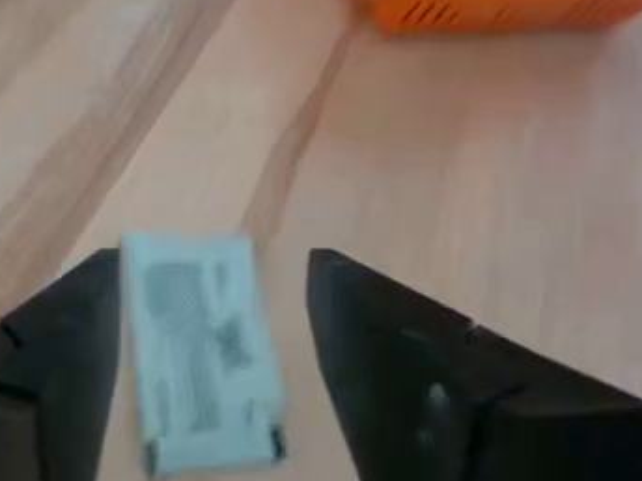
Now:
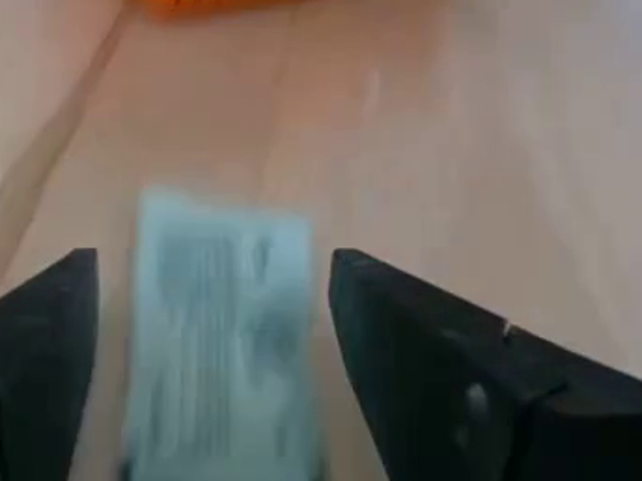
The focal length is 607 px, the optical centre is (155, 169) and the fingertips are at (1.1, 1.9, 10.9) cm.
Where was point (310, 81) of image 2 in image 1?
[489, 112]
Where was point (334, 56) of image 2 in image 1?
[510, 94]
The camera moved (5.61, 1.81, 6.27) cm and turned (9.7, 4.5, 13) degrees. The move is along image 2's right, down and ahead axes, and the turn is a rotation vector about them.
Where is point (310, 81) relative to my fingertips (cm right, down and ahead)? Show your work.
Match in image 1: (489, 112)
Lens distortion: small
Corrected for the turn = (489, 112) rotated by (-9.7, -4.5, -13) degrees = (418, 149)
Parallax in x = 418 - 310 = 108 px
Pixels from centre = 418 - 155 = 263 px
Depth = (focal length * move right - pixels from centre * move ahead) / parallax = (607 * 5.61 - 263 * 6.27) / 108 = (3405.27 - 1649.01) / 108 = 1756.26 / 108 = 16.3 cm
Right of the camera = (x - centre x) * depth / focal length = (310 - 155) * 16.3 / 607 = 4.2 cm
Down from the camera = (y - centre y) * depth / focal length = (81 - 169) * 16.3 / 607 = -2.4 cm
Offset = (right, down, depth) - fingertips = (4.2, -2.4, 16.3) - (1.1, 1.9, 10.9) = (3.1, -4.3, 5.4) cm
Between the fingers? no
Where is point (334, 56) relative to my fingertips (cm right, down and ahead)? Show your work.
Match in image 1: (510, 94)
Lens distortion: small
Corrected for the turn = (510, 94) rotated by (-9.7, -4.5, -13) degrees = (431, 129)
Parallax in x = 431 - 334 = 97 px
Pixels from centre = 431 - 155 = 276 px
Depth = (focal length * move right - pixels from centre * move ahead) / parallax = (607 * 5.61 - 276 * 6.27) / 97 = (3405.27 - 1730.52) / 97 = 1674.75 / 97 = 17.3 cm
Right of the camera = (x - centre x) * depth / focal length = (334 - 155) * 17.3 / 607 = 5.1 cm
Down from the camera = (y - centre y) * depth / focal length = (56 - 169) * 17.3 / 607 = -3.2 cm
Offset = (right, down, depth) - fingertips = (5.1, -3.2, 17.3) - (1.1, 1.9, 10.9) = (4.0, -5.1, 6.4) cm
Between the fingers? no
